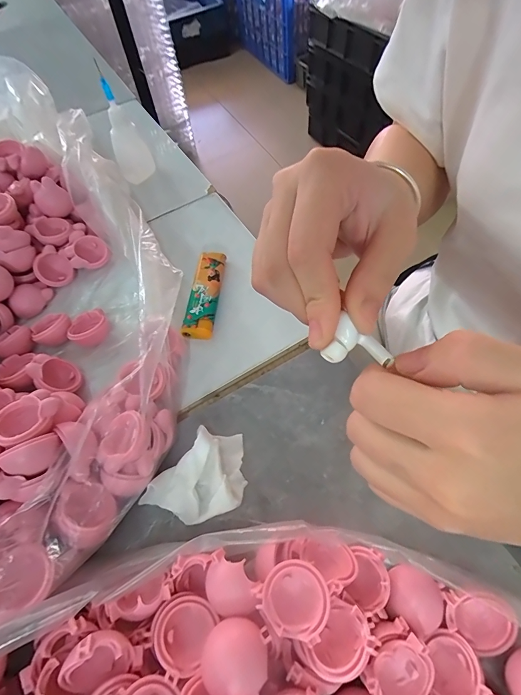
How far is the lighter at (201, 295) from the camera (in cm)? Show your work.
Edge pixels: (212, 252), (195, 339)
Physical size ~ 7.0 cm
Size in the image = sqrt((212 - 195)**2 + (339 - 252)**2) = 89 px
Focal length ~ 360 px
Depth = focal length * physical size / size in the image = 360 * 7.0 / 89 = 28.3 cm
